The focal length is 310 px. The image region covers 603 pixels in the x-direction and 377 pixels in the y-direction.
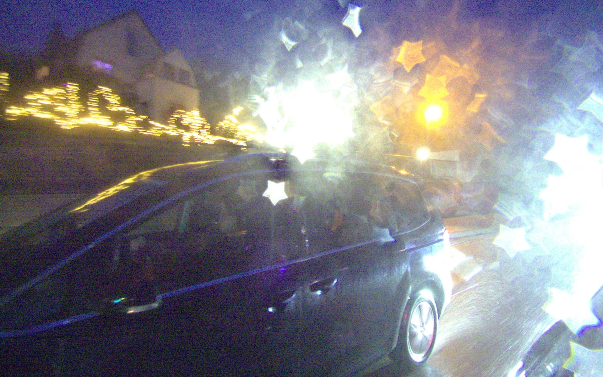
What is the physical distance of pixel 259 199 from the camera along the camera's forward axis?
6.68 ft

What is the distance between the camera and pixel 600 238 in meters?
9.21

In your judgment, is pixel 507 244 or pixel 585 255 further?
pixel 507 244

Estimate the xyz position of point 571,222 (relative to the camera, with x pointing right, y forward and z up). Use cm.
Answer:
(1202, 1366, -157)

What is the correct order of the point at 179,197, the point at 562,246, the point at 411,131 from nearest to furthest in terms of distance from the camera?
the point at 179,197, the point at 562,246, the point at 411,131

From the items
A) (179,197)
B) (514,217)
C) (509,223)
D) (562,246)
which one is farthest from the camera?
(514,217)

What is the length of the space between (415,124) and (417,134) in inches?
108

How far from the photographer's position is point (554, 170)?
117ft

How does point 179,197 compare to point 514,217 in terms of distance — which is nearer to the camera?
point 179,197

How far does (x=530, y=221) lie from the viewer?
42.2 ft

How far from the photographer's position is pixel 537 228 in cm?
1154

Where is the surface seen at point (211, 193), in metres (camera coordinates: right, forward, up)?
(-0.43, 1.56, -0.04)

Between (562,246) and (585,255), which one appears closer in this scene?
(585,255)

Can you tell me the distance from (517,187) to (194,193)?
265 feet

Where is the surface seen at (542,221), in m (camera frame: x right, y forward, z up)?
(10.82, 13.75, -1.55)

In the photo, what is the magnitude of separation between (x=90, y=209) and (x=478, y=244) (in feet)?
28.6

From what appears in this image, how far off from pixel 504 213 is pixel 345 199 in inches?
689

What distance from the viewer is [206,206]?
116 inches

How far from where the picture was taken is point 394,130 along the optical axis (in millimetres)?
63450

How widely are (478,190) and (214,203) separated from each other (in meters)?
17.7

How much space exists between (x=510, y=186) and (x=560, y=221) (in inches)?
2578

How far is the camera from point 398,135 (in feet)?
210

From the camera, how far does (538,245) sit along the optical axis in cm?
802
